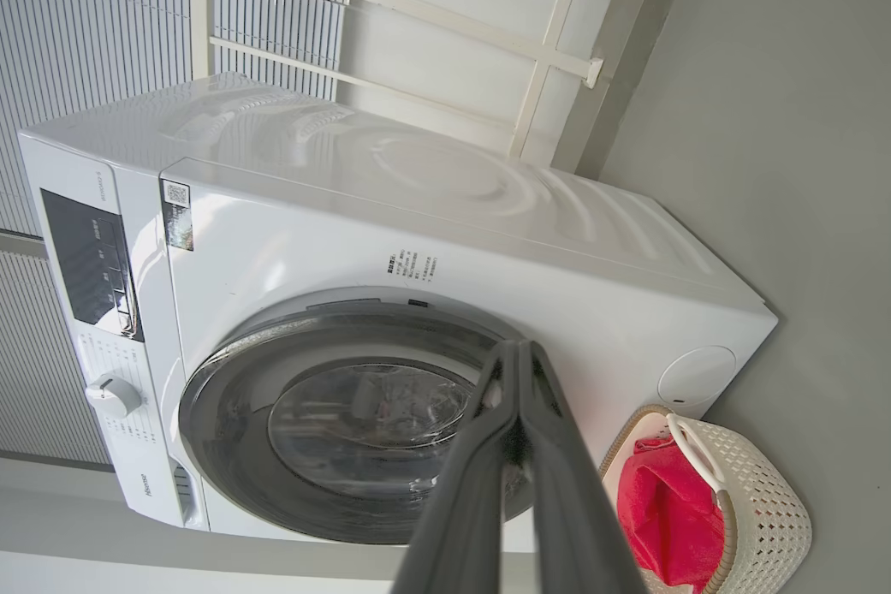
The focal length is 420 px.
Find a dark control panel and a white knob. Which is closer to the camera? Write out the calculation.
Dark control panel: at (90, 260), depth ≈ 39.6 cm
White knob: at (110, 396), depth ≈ 46.6 cm
Compare the depths: 39.6 < 46.6
Answer: dark control panel
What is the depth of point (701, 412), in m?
0.601
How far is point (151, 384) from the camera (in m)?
0.476
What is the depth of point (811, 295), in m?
0.519
